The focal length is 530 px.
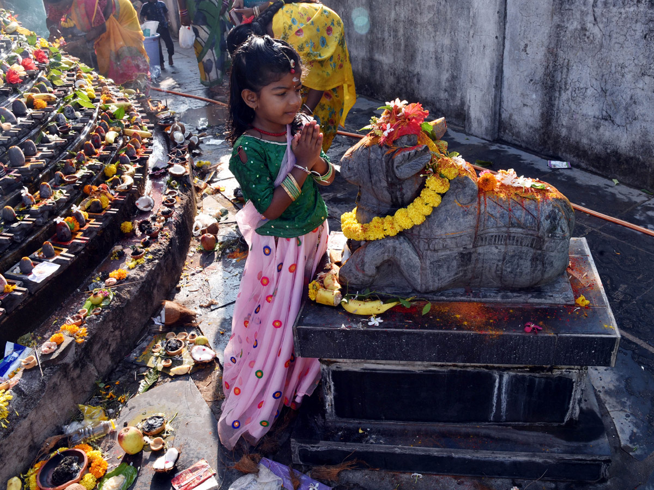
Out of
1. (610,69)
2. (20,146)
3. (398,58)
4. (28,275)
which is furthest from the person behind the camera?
(398,58)

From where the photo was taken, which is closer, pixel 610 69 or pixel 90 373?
pixel 90 373

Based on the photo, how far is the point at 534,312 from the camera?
8.90ft

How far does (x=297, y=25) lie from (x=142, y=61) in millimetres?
4941

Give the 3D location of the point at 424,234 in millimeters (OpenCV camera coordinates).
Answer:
(506, -52, 2732)

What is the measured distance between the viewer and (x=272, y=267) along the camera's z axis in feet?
9.74

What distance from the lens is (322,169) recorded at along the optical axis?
2.94 m

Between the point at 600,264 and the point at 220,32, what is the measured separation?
8.01 meters

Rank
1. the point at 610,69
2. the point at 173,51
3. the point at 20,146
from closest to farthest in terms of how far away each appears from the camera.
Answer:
the point at 20,146
the point at 610,69
the point at 173,51

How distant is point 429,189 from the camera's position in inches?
105

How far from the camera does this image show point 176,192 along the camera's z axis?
511cm

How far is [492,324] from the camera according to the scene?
266 cm

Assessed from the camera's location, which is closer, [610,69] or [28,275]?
[28,275]

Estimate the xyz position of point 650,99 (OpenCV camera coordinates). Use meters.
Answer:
(3.15, -1.42, 5.15)

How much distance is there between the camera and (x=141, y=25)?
39.1ft

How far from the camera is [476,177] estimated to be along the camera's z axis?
2.79m

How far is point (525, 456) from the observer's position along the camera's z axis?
2.78 metres

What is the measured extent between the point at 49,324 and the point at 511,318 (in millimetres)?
2913

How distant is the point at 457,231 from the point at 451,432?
115cm

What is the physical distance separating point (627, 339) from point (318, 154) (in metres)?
2.61

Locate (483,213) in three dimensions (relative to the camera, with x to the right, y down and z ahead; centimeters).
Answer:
(79, -16, 267)

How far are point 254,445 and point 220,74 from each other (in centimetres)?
851

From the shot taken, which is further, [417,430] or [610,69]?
[610,69]
